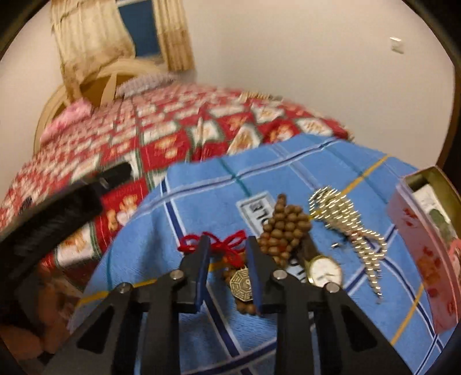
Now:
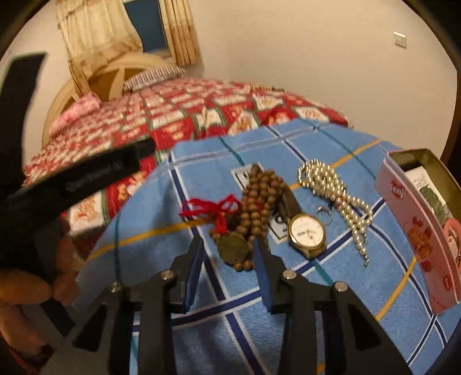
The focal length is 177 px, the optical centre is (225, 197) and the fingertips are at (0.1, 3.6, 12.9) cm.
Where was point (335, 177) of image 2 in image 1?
[350, 207]
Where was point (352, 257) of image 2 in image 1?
[366, 296]
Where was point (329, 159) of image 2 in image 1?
[340, 183]
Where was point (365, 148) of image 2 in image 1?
[374, 168]
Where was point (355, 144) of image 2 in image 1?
[364, 164]
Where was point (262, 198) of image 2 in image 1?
[285, 240]
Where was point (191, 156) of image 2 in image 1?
[188, 185]
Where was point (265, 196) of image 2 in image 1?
[289, 238]
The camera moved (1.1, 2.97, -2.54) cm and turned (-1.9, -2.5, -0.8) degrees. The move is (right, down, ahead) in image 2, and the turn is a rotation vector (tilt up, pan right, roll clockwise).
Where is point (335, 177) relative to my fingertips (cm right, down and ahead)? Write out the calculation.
Match in image 1: (350, 207)
Lens distortion: too large to triangulate
Estimated depth ≈ 16.4 cm
Right of the camera ≈ 11.9 cm
Down from the camera ≈ -2.2 cm
From the fingertips = (right, down, depth) - fingertips = (11.9, -2.2, 16.4) - (0.1, 3.6, 12.9) = (11.8, -5.8, 3.5) cm
Between the fingers? no
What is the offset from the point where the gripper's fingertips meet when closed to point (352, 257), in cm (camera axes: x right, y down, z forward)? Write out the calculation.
Match in image 1: (366, 296)
Lens distortion: too large to triangulate
Estimated depth ≈ 11.7 cm
Right of the camera ≈ 11.0 cm
Down from the camera ≈ 5.1 cm
From the fingertips = (right, down, depth) - fingertips = (11.0, 5.1, 11.7) - (0.1, 3.6, 12.9) = (10.9, 1.5, -1.2) cm
Between the fingers? no
